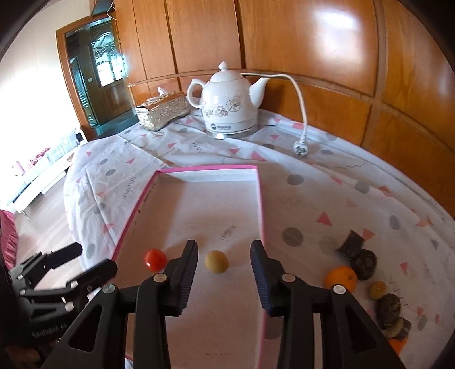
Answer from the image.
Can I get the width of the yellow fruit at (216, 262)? 2.6 cm
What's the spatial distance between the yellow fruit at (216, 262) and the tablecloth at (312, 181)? 21.5 cm
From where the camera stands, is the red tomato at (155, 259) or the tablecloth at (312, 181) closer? the red tomato
